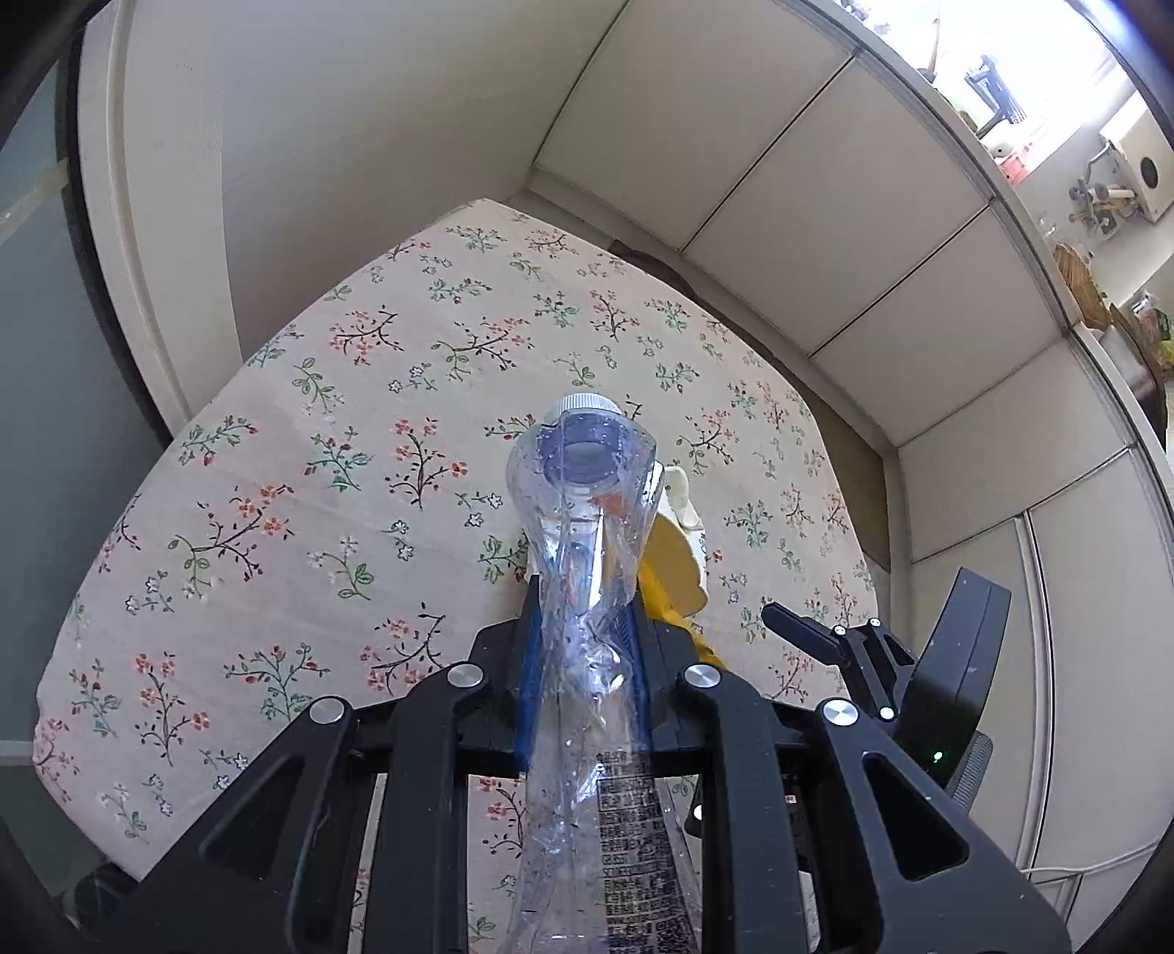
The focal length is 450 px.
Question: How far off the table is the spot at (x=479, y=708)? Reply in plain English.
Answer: Relative to the table, the height of the spot at (x=479, y=708) is 165mm.

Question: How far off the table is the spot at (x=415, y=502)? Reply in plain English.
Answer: The spot at (x=415, y=502) is 0mm above the table.

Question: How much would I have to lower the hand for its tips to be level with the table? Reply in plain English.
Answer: The fingertips are 129mm off the table.

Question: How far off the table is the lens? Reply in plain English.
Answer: The camera is 247mm above the table.

